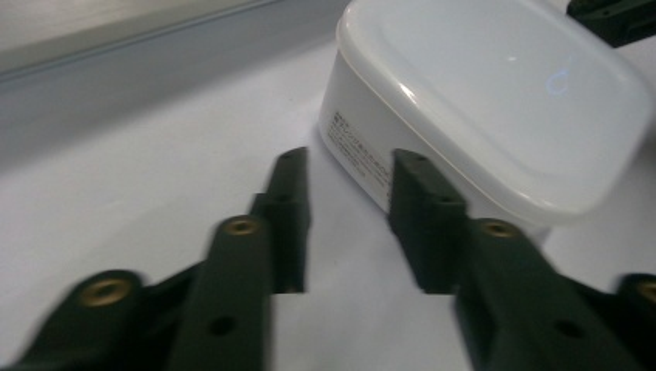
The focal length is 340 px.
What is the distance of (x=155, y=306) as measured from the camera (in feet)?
0.21

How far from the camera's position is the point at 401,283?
0.14m

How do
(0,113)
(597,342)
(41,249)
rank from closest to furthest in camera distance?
1. (597,342)
2. (41,249)
3. (0,113)

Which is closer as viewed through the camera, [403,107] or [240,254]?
[240,254]

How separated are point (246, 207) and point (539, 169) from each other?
0.11m

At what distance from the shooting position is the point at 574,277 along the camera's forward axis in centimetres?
16.8

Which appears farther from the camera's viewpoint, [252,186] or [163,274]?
[252,186]

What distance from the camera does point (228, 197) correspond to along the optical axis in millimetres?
143

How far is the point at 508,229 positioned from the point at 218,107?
0.456ft

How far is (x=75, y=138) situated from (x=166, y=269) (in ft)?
0.23

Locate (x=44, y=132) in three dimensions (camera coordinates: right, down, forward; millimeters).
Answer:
(-116, -22, 136)

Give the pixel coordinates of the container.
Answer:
[495,93]

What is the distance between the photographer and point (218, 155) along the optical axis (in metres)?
0.15

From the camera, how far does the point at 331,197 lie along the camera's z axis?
0.15 metres

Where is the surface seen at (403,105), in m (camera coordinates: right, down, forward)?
(0.028, -0.030, 0.124)

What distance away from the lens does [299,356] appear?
0.12 m

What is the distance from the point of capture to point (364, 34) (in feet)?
0.43

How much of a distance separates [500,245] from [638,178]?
0.773 feet
